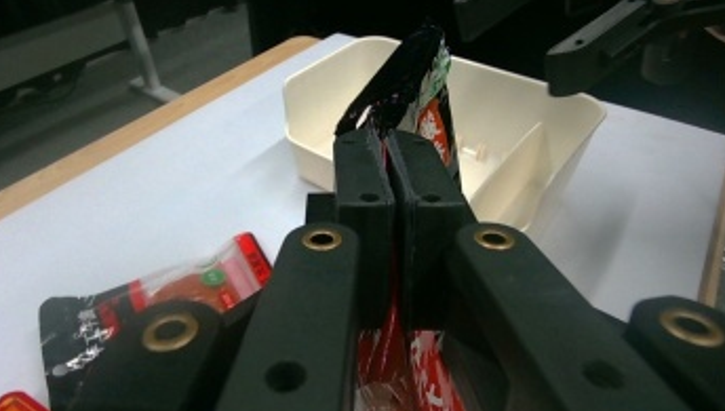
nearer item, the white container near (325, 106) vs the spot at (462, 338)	The spot at (462, 338)
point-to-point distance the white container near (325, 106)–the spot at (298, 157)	65 millimeters
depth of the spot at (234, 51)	2164 millimeters
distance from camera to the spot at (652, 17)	176 millimeters
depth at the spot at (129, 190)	424 millimeters
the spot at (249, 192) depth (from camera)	420 millimeters
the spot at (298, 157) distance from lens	404 millimeters
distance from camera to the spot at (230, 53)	2152 millimeters
